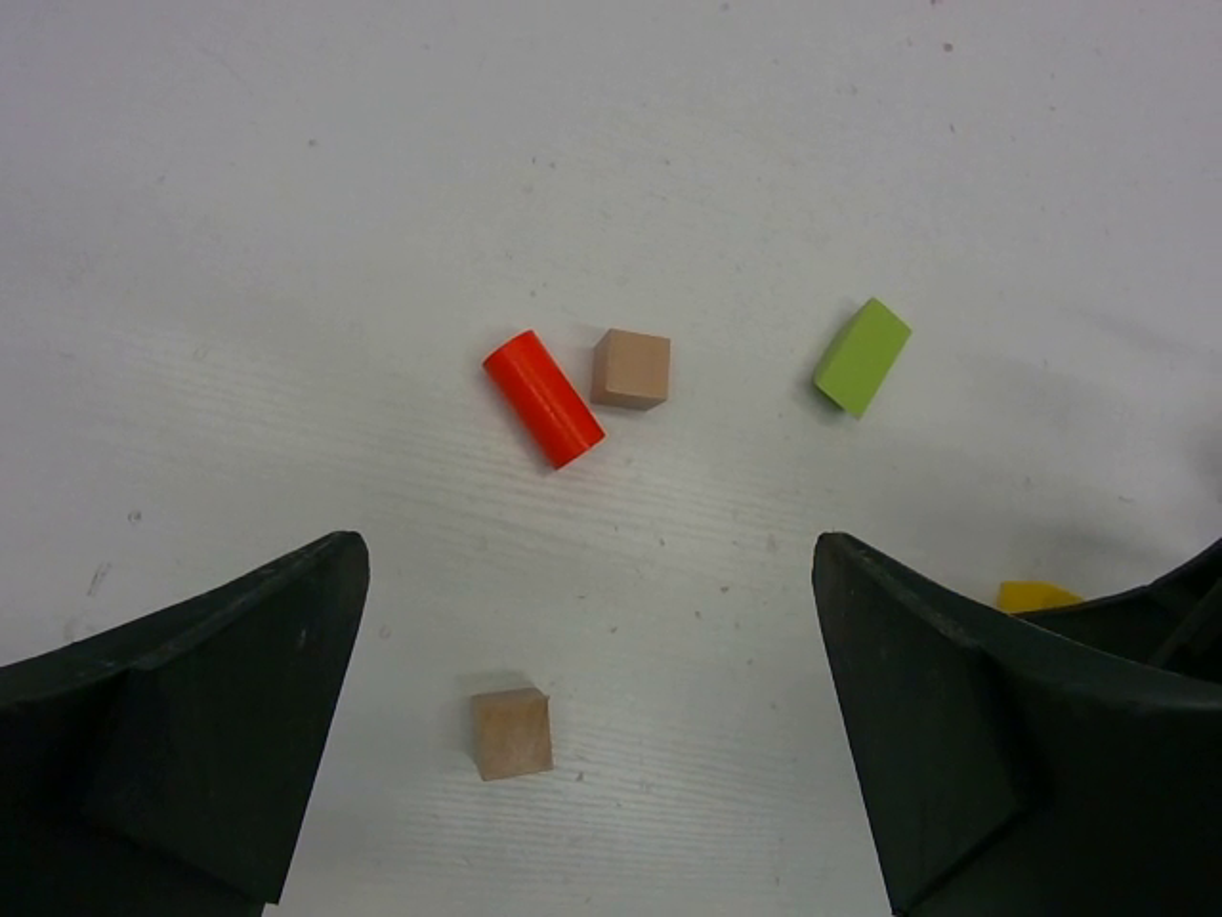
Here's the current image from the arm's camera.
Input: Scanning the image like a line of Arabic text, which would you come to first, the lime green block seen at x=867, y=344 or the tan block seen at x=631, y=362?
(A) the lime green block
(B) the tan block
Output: A
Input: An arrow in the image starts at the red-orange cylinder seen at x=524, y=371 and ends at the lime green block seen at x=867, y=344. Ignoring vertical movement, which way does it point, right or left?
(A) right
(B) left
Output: A
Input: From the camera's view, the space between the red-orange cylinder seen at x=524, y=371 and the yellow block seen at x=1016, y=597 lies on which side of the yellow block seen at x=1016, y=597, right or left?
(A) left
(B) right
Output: A
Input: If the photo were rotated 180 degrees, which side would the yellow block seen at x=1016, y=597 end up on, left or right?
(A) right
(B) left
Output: B
